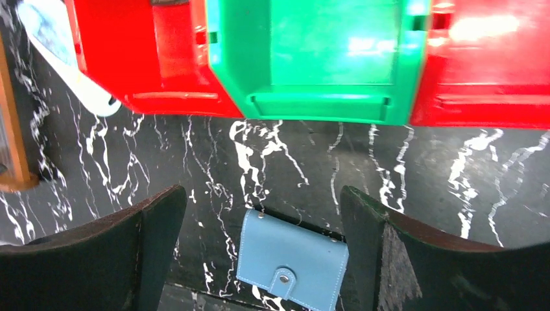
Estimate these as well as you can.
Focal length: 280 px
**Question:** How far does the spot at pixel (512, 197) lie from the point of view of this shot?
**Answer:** 204 millimetres

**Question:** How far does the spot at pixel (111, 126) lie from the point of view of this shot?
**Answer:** 332 millimetres

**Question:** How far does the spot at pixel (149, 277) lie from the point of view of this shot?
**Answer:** 106 millimetres

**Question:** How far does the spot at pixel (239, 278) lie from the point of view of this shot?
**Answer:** 298 millimetres

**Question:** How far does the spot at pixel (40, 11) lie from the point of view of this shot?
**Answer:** 305 millimetres

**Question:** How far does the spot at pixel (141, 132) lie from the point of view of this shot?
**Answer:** 317 millimetres

